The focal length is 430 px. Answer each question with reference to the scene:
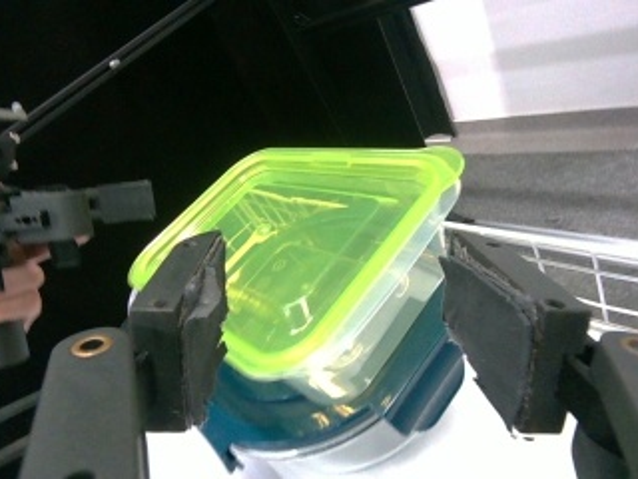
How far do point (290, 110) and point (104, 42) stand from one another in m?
0.592

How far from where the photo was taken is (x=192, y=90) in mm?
1234

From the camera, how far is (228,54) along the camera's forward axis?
1.289m

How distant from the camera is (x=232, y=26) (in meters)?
1.279

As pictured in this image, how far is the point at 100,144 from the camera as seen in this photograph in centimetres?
108.3

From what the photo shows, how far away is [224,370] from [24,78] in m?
1.061

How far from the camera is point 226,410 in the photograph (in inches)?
7.76

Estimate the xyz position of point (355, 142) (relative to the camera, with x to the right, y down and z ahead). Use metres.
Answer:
(0.128, -0.342, 1.539)

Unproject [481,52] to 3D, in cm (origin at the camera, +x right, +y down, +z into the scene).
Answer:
(59.2, -68.2, 160.8)

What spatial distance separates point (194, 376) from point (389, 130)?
57.39 inches

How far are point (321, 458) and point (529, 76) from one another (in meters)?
1.721

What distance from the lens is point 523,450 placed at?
194 mm

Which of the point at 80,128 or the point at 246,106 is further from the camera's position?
the point at 246,106

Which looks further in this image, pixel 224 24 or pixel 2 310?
pixel 224 24

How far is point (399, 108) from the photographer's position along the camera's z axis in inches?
54.25

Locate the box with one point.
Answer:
(316, 274)

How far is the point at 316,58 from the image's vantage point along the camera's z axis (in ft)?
4.481

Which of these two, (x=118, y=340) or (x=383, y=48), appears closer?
(x=118, y=340)
